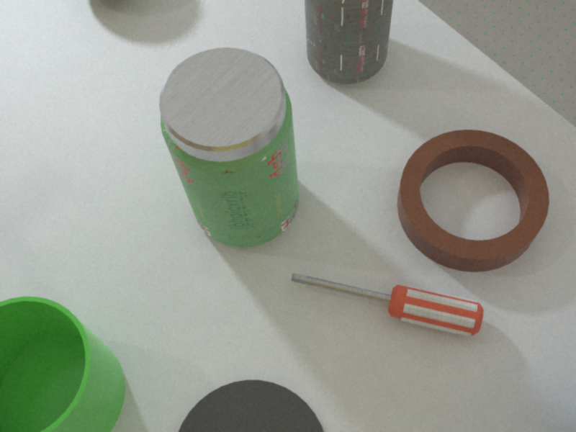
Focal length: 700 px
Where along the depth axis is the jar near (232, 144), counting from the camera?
39.1 cm
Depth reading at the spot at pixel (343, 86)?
57.1 cm
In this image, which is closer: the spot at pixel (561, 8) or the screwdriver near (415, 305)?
The screwdriver near (415, 305)
